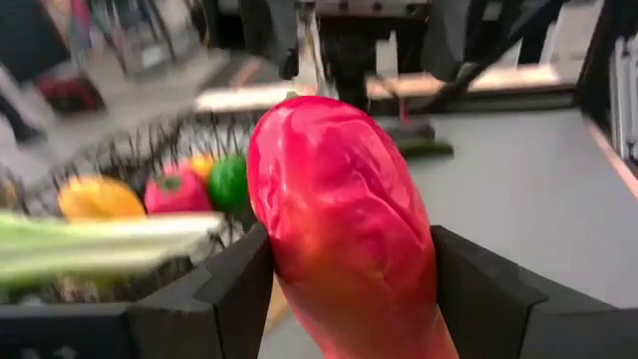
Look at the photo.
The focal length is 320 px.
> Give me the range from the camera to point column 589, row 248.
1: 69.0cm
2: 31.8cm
2
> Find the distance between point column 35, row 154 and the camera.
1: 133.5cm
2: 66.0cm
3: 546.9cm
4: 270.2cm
4
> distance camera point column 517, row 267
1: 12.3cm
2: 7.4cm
2
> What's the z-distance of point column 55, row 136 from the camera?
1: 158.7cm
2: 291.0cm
2
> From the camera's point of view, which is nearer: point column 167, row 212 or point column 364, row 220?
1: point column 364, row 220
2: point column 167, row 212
1
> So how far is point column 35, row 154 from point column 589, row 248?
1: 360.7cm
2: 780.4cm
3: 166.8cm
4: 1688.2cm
1
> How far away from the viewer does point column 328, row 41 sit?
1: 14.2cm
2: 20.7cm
2
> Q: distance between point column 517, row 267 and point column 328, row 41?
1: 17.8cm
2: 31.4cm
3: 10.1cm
1
